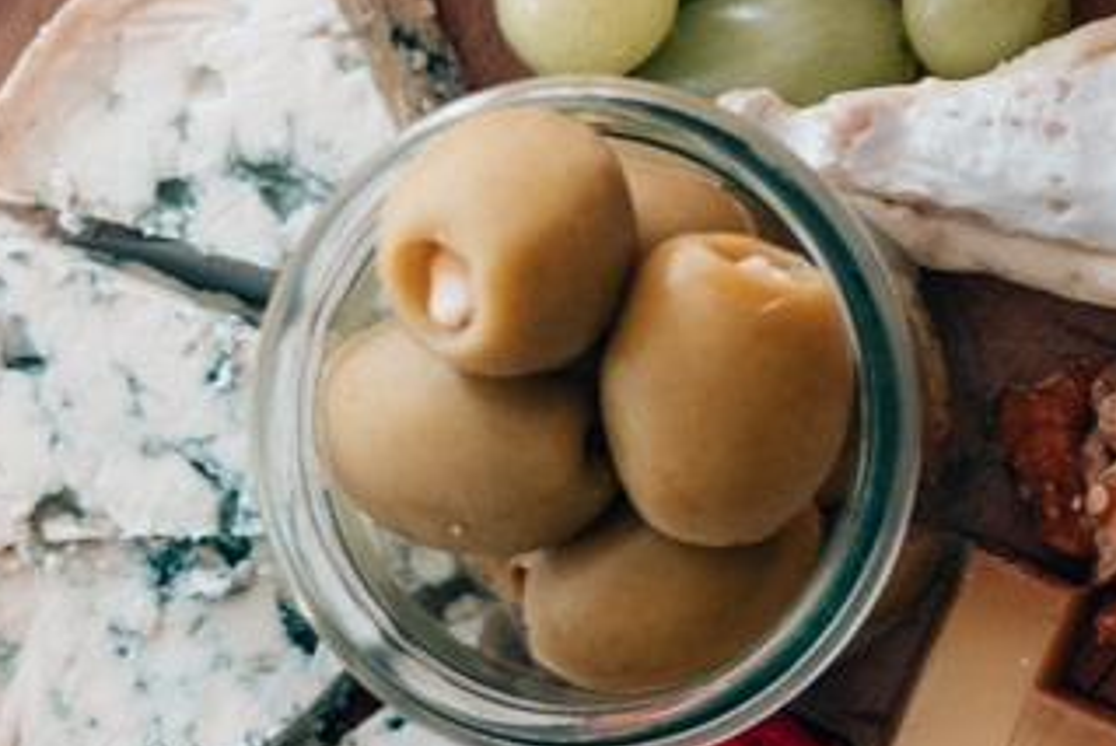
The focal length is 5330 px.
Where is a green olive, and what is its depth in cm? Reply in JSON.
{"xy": [659, 604], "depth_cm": 54.9}
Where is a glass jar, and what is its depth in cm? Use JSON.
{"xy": [477, 628], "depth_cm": 57.7}
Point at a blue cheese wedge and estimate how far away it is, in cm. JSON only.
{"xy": [89, 702], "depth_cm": 60.5}
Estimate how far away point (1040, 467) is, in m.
0.594
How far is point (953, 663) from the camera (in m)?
0.598
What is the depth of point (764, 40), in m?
0.592
